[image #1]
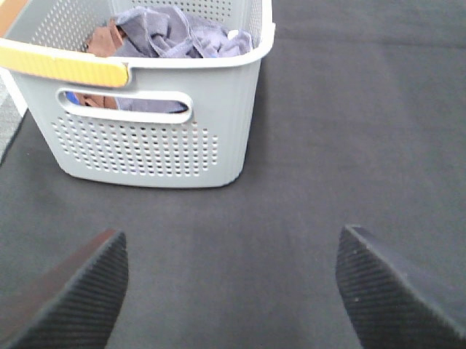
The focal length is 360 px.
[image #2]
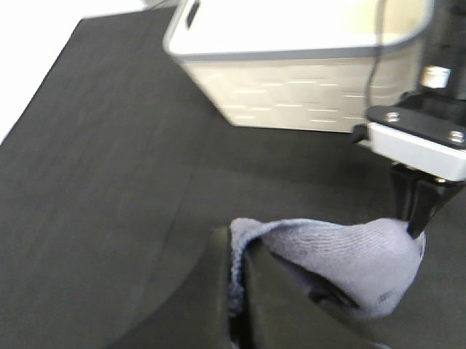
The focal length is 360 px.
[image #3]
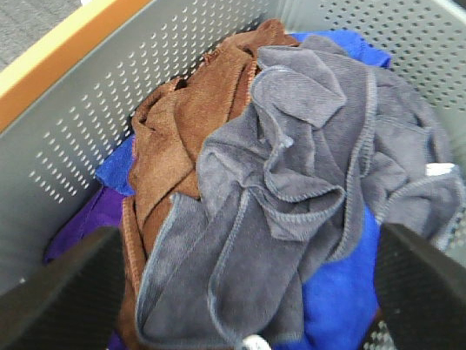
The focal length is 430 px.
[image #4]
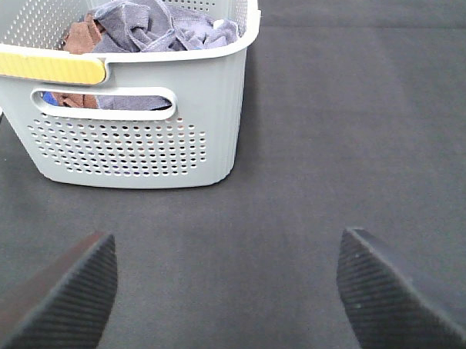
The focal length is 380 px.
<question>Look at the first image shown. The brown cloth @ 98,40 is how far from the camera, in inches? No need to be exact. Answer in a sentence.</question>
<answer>It's roughly 20 inches from the lens.</answer>
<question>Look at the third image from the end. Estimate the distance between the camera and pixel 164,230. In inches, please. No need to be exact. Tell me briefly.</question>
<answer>Estimated at 25 inches.</answer>
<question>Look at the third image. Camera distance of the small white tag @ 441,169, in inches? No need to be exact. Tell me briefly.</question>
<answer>Approximately 14 inches.</answer>
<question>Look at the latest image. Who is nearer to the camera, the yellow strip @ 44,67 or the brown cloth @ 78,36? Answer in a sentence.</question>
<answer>The yellow strip is closer to the camera.</answer>
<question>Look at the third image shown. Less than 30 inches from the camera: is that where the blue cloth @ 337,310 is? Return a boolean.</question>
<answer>True</answer>
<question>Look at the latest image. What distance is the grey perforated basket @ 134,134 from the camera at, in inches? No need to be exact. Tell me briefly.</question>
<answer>About 14 inches from the camera.</answer>
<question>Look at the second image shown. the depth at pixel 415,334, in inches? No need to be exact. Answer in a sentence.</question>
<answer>That's 17 inches.</answer>
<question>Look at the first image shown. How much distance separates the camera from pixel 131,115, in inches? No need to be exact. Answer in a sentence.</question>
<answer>It's roughly 13 inches from the lens.</answer>
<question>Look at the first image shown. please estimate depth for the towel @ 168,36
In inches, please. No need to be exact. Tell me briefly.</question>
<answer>Roughly 21 inches from the viewpoint.</answer>
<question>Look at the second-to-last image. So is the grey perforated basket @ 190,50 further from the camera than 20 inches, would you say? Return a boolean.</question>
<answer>False</answer>
